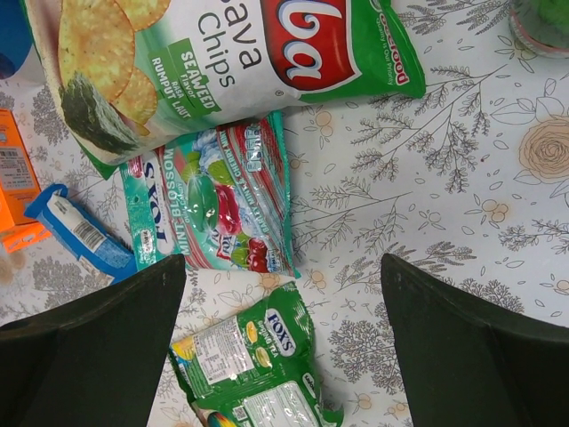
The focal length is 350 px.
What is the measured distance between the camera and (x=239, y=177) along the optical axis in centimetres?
27.7

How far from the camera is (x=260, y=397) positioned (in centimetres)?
30.9

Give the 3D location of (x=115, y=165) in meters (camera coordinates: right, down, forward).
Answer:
(-0.140, -0.043, 0.287)

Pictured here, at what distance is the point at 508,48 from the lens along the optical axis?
0.735ft

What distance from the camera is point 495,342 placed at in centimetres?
6.7

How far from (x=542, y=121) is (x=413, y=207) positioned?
3.82 inches

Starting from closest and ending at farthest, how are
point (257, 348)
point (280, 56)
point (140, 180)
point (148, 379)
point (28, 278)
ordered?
point (148, 379)
point (280, 56)
point (257, 348)
point (140, 180)
point (28, 278)

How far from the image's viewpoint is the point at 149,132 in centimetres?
24.9

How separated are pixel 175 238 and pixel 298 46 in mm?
199

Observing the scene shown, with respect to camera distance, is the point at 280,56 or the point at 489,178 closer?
the point at 280,56

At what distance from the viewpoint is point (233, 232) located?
0.29 m

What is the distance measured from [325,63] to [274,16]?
0.04m

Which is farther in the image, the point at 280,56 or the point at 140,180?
the point at 140,180

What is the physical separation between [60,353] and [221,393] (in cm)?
29.4

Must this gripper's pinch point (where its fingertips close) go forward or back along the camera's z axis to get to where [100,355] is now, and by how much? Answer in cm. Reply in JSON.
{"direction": "back", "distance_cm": 6.8}

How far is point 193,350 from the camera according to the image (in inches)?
13.42

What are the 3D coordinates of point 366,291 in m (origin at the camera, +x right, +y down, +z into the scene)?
(0.067, 0.060, 0.286)

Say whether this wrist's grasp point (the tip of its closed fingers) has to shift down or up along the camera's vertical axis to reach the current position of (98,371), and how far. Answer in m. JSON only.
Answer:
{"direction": "down", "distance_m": 0.017}

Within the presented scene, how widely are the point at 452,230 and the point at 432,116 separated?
0.08 metres

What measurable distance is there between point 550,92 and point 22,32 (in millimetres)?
428

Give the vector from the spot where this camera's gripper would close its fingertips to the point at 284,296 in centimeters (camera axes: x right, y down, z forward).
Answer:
(0.2, 5.0, 15.8)

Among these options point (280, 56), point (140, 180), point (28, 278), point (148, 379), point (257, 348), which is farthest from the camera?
point (28, 278)

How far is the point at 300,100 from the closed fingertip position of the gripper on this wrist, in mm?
131

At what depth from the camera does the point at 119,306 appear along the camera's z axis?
0.09 m

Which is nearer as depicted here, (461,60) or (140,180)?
(461,60)

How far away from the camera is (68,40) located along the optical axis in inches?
8.83

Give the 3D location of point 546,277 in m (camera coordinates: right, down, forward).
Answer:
(0.181, 0.041, 0.239)
